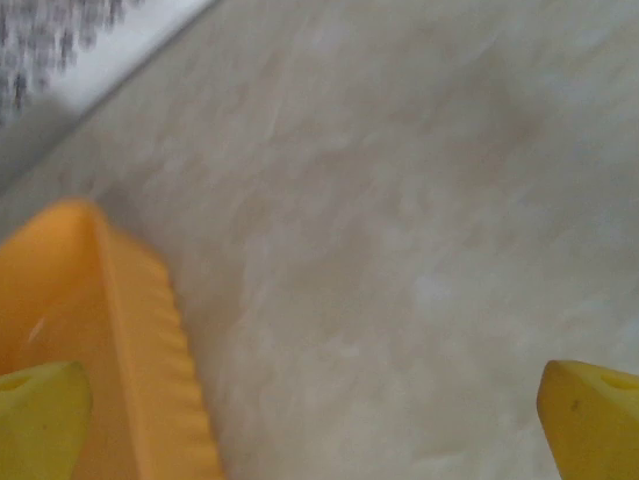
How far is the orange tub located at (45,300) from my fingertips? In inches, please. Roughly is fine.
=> 11in
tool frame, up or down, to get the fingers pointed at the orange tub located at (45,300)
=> down
